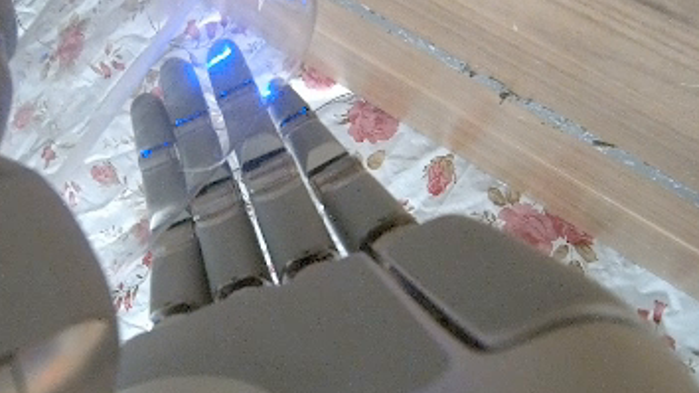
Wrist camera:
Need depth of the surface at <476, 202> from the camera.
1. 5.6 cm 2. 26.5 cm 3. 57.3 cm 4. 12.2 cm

3.

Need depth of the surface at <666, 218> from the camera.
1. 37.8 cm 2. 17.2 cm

1.

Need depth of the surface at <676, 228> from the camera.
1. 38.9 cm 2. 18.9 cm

1.

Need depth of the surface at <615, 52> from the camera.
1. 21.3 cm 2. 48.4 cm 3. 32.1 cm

1.

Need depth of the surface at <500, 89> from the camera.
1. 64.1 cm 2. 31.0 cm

2.

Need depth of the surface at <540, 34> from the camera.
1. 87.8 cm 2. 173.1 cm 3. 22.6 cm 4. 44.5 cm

3.

